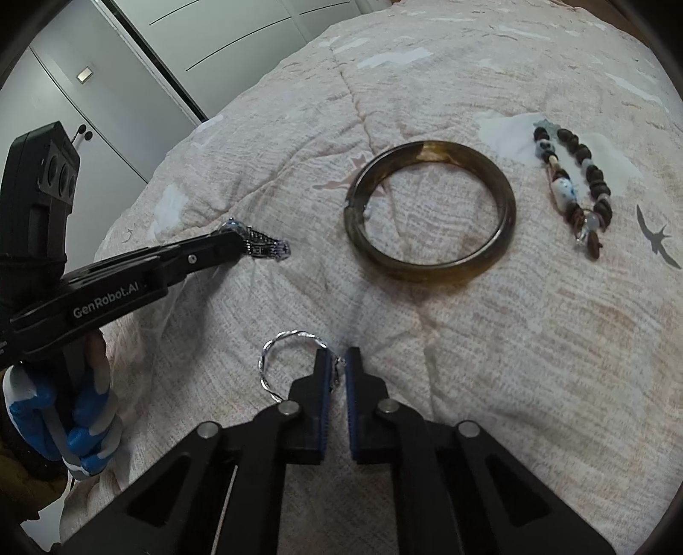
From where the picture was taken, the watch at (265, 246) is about 141 millimetres away.
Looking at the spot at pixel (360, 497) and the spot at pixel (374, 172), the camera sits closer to the spot at pixel (360, 497).
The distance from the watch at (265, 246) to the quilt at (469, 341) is 112 millimetres.
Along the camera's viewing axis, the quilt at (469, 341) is 76 millimetres out.
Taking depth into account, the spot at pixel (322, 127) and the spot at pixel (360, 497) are 218 millimetres apart.
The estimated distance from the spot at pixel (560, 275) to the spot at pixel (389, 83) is 216 millimetres.
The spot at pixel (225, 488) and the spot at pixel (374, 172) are 140 millimetres apart.
